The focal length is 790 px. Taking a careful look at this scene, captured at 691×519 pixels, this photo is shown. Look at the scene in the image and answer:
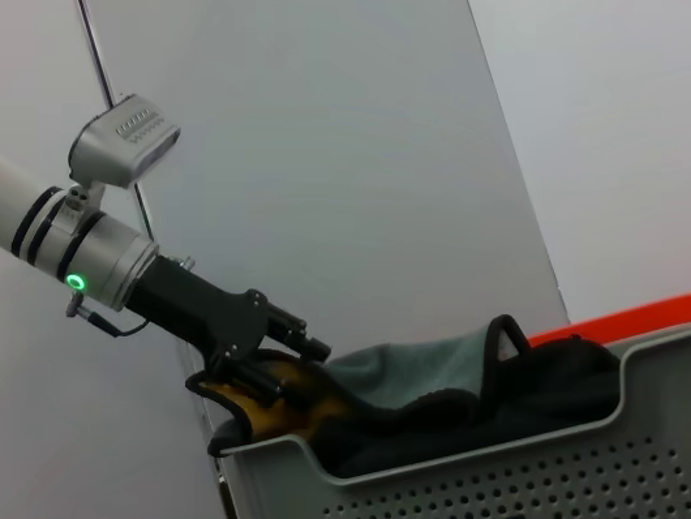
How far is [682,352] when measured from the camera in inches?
18.19

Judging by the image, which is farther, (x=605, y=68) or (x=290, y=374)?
(x=605, y=68)

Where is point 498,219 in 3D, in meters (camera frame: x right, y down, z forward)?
(0.158, -0.041, 0.816)

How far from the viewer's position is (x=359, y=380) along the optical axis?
0.542 m

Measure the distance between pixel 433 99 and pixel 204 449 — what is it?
1.348 feet

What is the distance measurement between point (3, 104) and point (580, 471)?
53.4cm

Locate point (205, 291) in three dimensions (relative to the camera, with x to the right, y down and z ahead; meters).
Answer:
(-0.098, 0.022, 0.552)

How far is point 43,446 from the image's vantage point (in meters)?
0.627

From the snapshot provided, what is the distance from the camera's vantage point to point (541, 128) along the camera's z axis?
0.807 m

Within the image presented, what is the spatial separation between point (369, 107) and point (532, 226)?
214 mm

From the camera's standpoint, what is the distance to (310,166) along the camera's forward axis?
75.1 centimetres

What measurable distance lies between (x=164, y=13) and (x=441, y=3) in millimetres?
291

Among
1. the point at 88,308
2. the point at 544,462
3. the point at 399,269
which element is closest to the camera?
the point at 544,462

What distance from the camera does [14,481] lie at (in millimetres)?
616

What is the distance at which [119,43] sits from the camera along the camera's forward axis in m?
0.706

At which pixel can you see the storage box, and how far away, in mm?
(539,489), 463 mm

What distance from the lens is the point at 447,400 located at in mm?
493

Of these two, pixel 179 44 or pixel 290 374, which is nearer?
pixel 290 374
